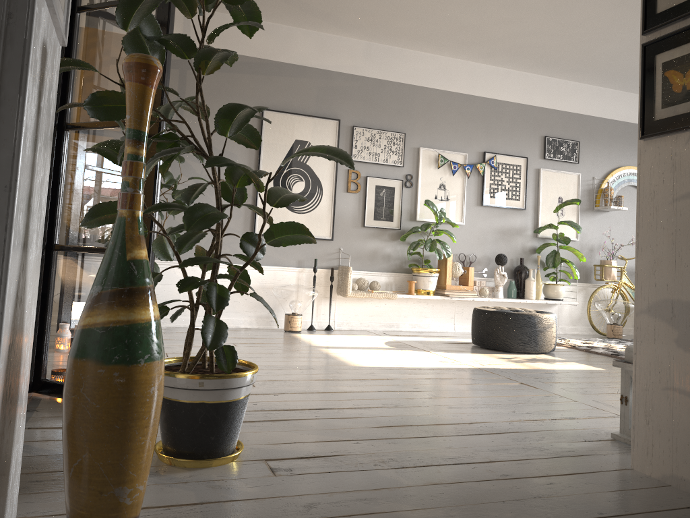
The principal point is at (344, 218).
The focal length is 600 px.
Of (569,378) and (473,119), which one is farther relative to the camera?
(473,119)

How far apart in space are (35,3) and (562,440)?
236 centimetres

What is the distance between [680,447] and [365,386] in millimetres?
1655

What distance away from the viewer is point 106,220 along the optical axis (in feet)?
7.16

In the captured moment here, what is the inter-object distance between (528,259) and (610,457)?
187 inches

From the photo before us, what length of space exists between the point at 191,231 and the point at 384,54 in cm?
494

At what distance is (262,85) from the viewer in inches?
230

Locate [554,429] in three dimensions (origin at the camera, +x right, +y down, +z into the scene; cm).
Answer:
(91, 91, 258)

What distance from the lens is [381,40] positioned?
621cm

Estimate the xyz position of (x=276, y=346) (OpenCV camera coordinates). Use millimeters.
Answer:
(-526, 984, 4581)

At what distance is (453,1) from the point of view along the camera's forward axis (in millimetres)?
5216

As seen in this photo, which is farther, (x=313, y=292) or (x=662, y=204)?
(x=313, y=292)

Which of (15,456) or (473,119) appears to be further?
(473,119)

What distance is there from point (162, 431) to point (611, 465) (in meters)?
1.57

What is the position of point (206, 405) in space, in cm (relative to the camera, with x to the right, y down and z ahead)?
(-43, 59, 186)

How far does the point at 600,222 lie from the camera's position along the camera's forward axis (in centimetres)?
720

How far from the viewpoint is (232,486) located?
68.1 inches

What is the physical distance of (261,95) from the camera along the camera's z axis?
5845 millimetres

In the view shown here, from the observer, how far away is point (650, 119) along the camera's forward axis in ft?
7.05

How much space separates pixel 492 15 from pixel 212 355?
4.53 metres

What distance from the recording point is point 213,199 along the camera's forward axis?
5.63 metres

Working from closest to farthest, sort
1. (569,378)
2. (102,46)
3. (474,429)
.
(474,429) → (102,46) → (569,378)

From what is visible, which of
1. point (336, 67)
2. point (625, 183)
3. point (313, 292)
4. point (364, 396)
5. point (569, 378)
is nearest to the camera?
point (364, 396)
